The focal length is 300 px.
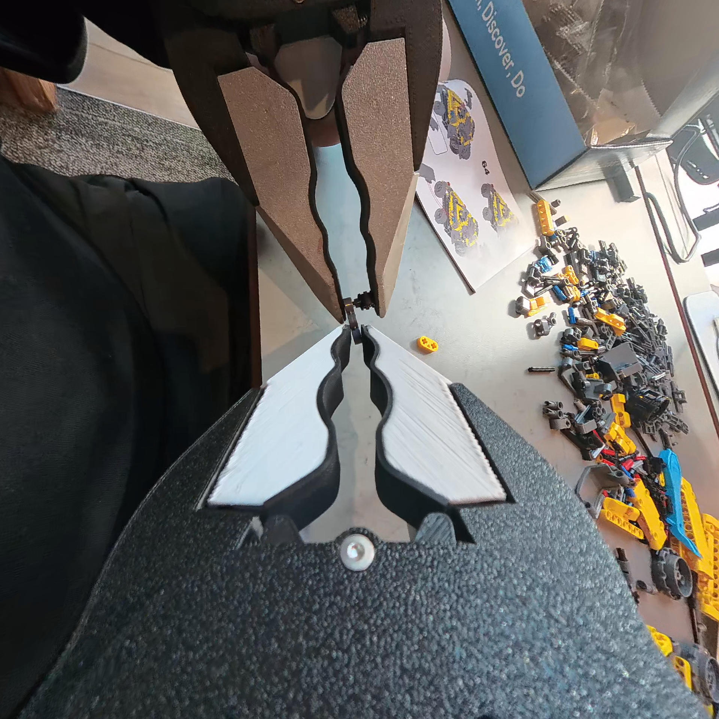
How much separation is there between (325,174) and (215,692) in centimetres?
23.5

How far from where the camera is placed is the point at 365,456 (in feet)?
0.568

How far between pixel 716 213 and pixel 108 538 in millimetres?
2379

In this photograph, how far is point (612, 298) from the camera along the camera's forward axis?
336 mm

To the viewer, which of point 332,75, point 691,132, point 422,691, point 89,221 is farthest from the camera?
point 691,132

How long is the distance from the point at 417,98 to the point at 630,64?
39.7cm

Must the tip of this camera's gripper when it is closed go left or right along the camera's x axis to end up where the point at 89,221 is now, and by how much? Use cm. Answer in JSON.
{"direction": "left", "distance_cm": 19.6}

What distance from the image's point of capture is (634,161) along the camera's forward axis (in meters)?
0.380

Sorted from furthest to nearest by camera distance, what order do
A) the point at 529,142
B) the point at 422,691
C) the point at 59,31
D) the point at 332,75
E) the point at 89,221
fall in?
the point at 529,142 > the point at 89,221 > the point at 59,31 > the point at 332,75 > the point at 422,691

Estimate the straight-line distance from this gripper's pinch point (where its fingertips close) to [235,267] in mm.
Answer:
171

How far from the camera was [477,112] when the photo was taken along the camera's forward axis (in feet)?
0.909

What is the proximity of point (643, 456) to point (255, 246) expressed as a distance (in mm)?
399

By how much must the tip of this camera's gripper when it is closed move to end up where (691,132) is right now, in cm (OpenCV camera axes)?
(56.0, -36.9, 35.5)

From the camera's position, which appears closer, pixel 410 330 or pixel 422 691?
pixel 422 691

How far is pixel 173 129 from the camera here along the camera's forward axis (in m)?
0.857

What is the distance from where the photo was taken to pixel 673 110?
0.955 feet

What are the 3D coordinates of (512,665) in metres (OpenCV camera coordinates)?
(0.020, 0.041, 0.040)

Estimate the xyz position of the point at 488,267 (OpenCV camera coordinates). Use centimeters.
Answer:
(11.1, -7.9, 26.0)

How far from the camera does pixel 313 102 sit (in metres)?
0.136

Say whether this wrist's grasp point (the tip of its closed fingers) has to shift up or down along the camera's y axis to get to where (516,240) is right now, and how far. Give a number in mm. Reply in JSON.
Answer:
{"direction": "up", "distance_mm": 100}

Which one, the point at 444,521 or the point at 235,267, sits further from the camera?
the point at 235,267

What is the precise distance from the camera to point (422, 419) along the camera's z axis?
0.277ft

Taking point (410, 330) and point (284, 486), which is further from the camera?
point (410, 330)

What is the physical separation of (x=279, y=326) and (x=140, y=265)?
0.144 m

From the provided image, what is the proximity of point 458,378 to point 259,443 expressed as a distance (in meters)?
0.171

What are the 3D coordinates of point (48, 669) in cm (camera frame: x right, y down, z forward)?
(-12.7, 12.6, 12.3)

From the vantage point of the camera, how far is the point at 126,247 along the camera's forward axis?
226 millimetres
